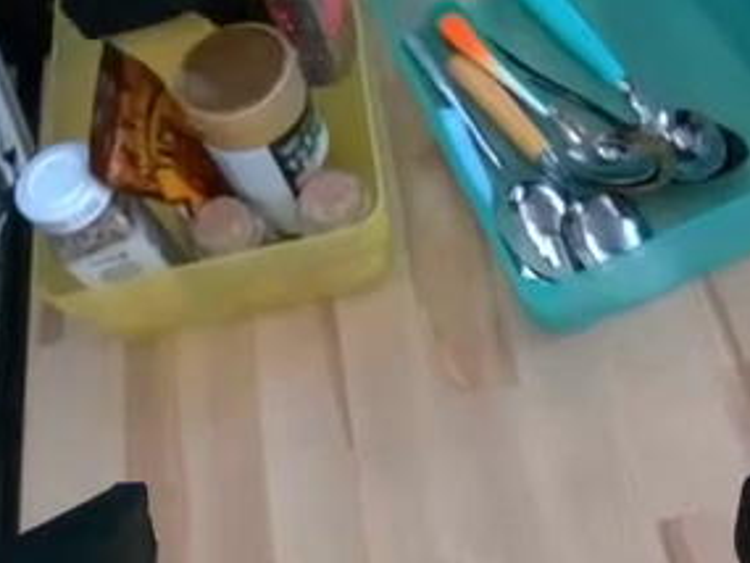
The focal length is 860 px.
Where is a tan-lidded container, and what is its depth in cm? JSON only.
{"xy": [240, 88], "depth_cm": 38.8}
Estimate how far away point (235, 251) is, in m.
0.430
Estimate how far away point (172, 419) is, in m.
0.459
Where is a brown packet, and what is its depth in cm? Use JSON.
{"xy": [153, 148], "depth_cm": 42.6}
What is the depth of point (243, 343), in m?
0.468
